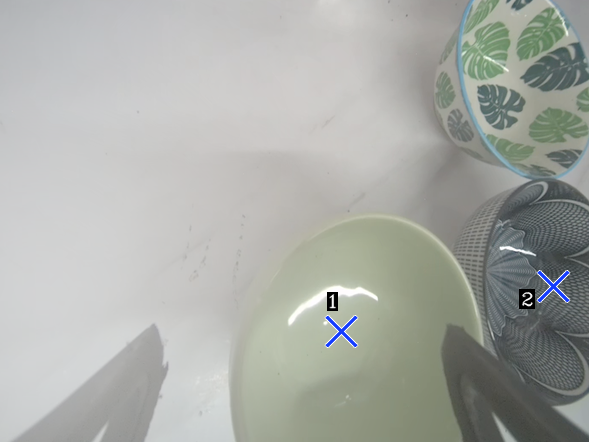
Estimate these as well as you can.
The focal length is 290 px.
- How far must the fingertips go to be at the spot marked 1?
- 8.0 cm
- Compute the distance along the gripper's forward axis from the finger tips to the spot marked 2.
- 8.3 cm
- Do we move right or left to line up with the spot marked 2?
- right
